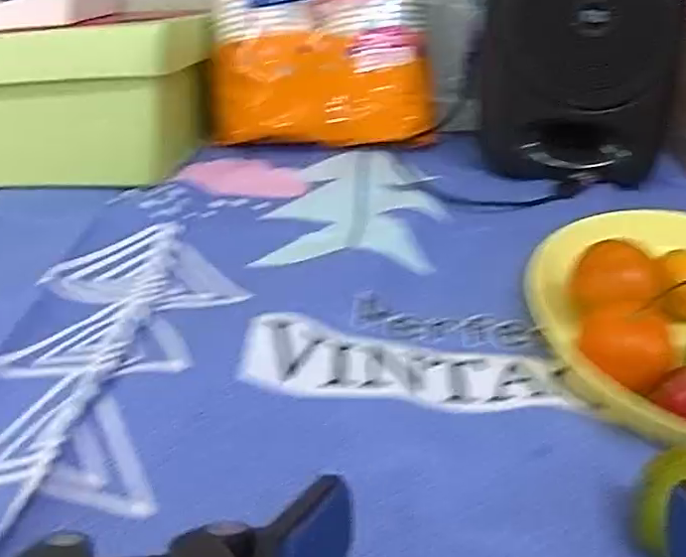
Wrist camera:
At what distance from the camera does the spot at pixel (392, 417) appear, in inches? Number only. Answer: 10.1
At what distance from the camera does the spot at pixel (299, 124) appear, in inches? Number only. Answer: 18.3
At what distance from the camera does the spot at pixel (500, 348) appear, in inches? Number only. Answer: 11.7
At what distance from the camera does the spot at pixel (369, 308) appear, in inches? Number only. Answer: 12.4
At what distance from the camera does the spot at pixel (164, 545) appear, in inches? Number only. Answer: 8.0
At what distance from the camera does the spot at pixel (497, 387) appear, in inches? Number only. Answer: 10.9
